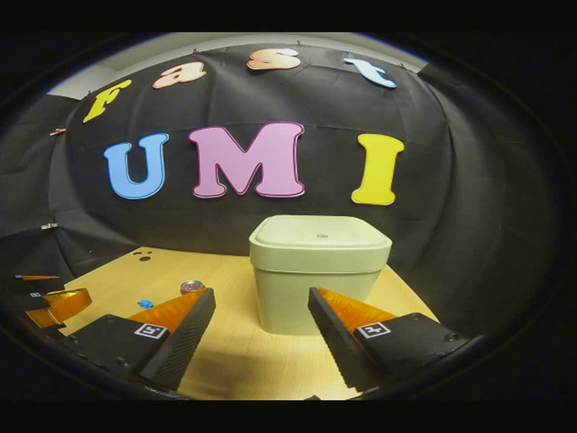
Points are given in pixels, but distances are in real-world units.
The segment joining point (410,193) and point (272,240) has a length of 62 centimeters.
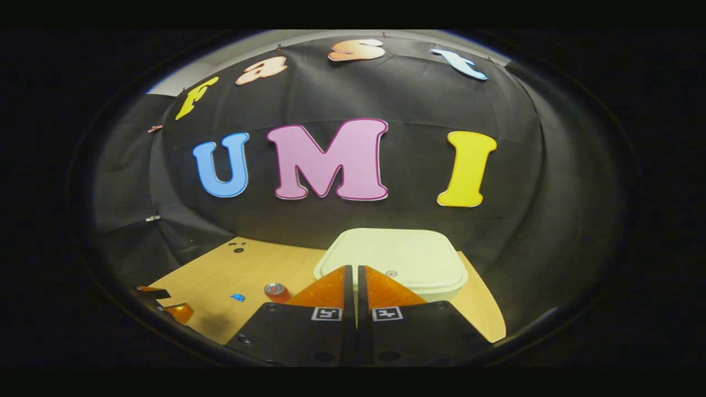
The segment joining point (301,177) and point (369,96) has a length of 35 centimeters.
